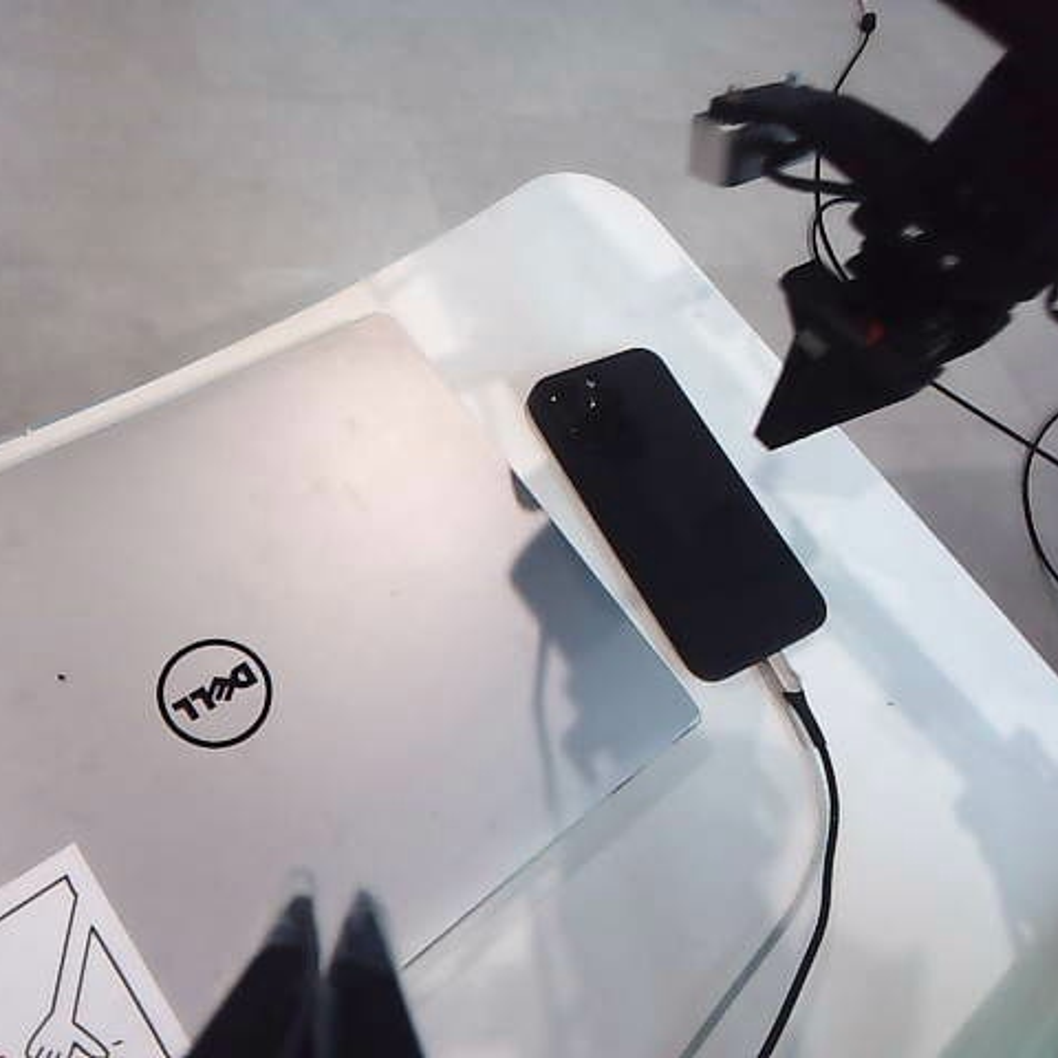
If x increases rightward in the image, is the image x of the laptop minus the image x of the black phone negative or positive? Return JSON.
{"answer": "negative"}
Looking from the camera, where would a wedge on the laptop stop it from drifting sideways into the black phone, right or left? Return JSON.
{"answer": "right"}
